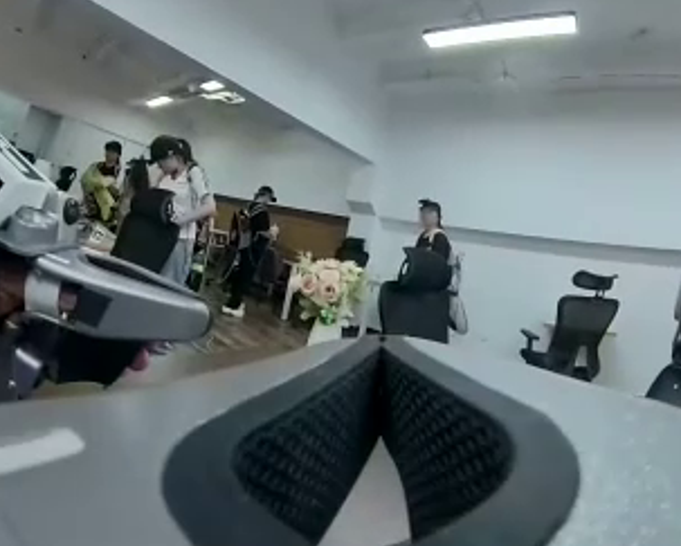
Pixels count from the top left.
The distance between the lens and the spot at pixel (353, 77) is 340 cm.
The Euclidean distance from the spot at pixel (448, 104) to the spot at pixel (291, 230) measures 289 cm.
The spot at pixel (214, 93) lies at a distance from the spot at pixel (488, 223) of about 431 cm.
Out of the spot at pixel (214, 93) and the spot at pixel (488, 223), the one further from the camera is the spot at pixel (214, 93).
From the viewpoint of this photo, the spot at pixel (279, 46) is 257 cm away.
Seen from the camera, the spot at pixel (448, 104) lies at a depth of 353 cm.
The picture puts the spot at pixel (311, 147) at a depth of 488 cm.
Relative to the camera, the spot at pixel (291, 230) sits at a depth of 509 cm.
